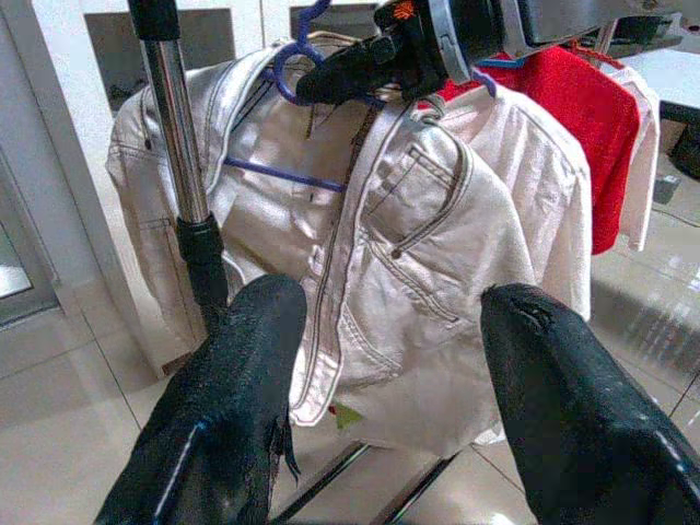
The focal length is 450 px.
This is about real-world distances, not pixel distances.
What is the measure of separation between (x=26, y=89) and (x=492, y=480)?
1.211 metres

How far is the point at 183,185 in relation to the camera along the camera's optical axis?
29.7 cm

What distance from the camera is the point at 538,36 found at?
0.242m

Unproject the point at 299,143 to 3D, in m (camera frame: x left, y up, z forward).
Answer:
(0.045, 0.097, 0.362)

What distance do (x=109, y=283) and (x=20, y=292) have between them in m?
0.285

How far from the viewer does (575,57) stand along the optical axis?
49.3 cm

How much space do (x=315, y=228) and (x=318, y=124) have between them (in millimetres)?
84

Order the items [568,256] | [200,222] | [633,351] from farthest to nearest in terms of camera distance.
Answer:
[633,351], [568,256], [200,222]

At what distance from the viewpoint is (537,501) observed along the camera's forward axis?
73 mm

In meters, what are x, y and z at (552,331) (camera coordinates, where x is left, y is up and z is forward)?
(-0.033, -0.011, 0.074)

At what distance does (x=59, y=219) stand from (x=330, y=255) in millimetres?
939

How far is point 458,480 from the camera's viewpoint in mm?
913

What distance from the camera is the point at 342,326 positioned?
0.401m

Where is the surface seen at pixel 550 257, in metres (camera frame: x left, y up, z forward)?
(-0.193, 0.005, 0.437)

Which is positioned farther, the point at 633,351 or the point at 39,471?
the point at 633,351

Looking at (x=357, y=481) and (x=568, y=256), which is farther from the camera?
(x=357, y=481)

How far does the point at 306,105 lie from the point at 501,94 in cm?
17.5

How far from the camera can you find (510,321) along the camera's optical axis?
0.278ft

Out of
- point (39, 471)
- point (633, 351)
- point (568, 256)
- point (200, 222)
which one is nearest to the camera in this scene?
point (200, 222)

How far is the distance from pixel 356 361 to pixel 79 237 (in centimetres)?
95.4

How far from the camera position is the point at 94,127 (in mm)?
721

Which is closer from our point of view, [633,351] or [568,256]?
[568,256]

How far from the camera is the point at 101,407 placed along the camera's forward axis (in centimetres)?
98.6
